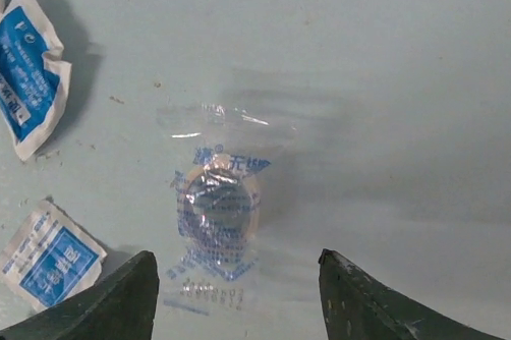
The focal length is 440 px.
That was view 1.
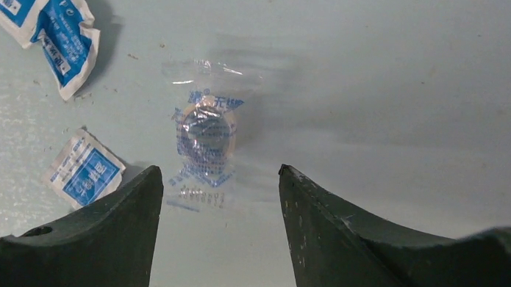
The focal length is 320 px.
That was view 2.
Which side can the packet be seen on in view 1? left
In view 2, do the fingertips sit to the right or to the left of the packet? right
